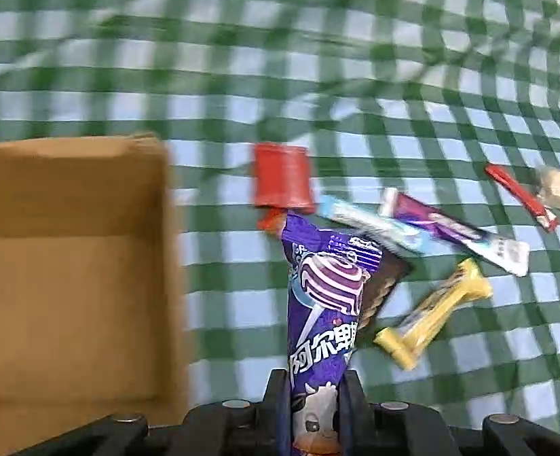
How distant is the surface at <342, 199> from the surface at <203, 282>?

approx. 0.151 m

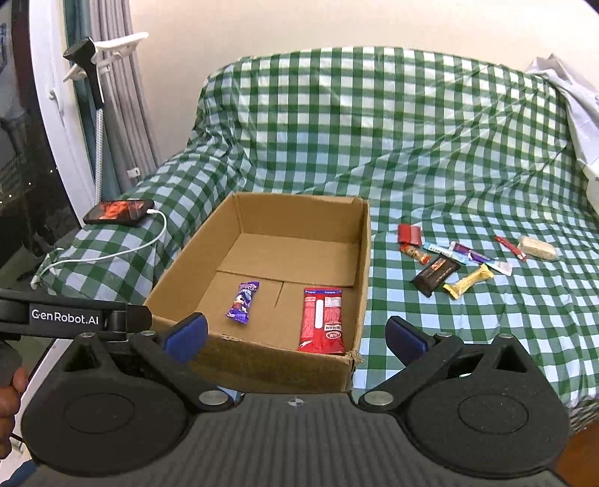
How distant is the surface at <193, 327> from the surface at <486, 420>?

approx. 0.114 m

